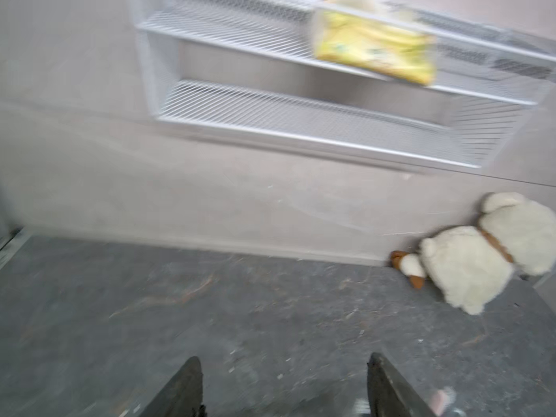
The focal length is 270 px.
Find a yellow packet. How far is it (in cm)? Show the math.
Pixel: (355, 41)
Edges: (317, 32), (431, 60)
Span in pixels = sqrt((431 - 317)^2 + (60 - 32)^2) = 117 px
Physical span ≈ 11.7 cm
Distance = focal length * physical span / span in pixels = 270 * 11.7 / 117 = 27.0 cm
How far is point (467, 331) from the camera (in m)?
0.51
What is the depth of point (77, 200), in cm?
50.8
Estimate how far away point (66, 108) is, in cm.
40.4
